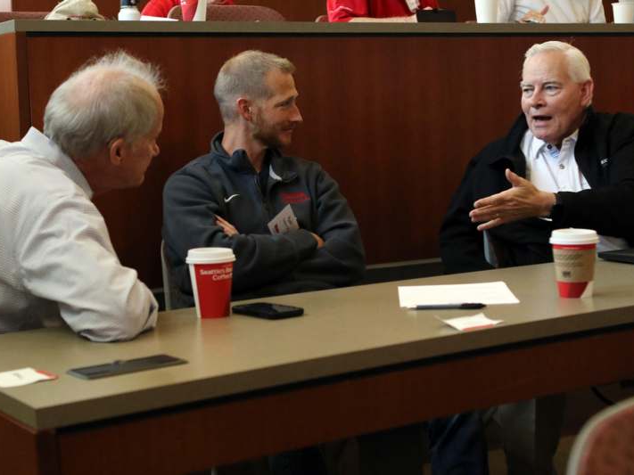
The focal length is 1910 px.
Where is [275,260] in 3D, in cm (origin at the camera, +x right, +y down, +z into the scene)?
(-11, 6, 501)

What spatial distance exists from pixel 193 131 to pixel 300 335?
98.8 inches

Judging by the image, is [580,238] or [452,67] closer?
[580,238]

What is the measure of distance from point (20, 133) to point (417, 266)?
176 cm

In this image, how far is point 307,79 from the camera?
6.10 metres

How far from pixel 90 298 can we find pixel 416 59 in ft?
10.6

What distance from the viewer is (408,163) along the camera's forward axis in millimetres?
6440

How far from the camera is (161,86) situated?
218 inches

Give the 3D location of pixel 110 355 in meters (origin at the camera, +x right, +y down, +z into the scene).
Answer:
(-0.35, 0.20, 3.21)

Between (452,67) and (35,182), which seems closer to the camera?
(35,182)

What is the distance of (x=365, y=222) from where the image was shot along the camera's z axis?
20.7ft

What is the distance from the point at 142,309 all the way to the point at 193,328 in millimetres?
178

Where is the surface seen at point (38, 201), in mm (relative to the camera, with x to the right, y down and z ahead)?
(-511, -66, 3506)

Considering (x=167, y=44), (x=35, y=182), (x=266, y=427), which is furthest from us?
(x=167, y=44)

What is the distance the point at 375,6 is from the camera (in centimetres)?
792

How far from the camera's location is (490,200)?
5211 millimetres

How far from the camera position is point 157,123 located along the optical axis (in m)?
4.00

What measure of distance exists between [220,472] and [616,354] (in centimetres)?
81

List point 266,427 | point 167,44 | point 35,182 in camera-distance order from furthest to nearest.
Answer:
1. point 167,44
2. point 35,182
3. point 266,427

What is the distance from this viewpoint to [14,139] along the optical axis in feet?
17.1

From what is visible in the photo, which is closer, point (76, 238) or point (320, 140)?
point (76, 238)

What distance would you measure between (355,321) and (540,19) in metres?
4.06

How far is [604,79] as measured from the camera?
22.8ft
